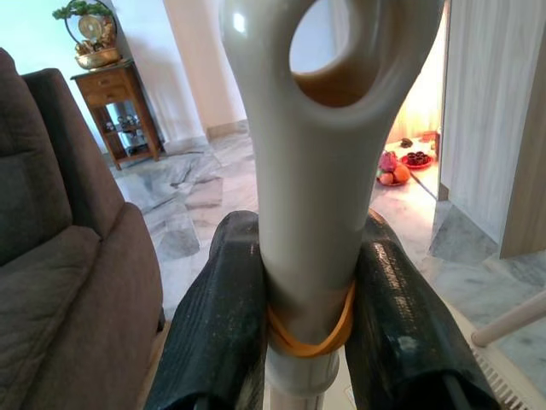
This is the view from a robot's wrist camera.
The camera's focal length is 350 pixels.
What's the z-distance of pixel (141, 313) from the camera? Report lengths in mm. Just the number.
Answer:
891
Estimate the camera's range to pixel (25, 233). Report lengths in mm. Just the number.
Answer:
782
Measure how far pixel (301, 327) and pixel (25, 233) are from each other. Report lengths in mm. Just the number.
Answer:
915
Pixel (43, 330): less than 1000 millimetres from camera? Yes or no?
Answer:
Yes
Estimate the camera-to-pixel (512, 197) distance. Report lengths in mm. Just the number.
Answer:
1022
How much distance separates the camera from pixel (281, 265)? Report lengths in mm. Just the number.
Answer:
66
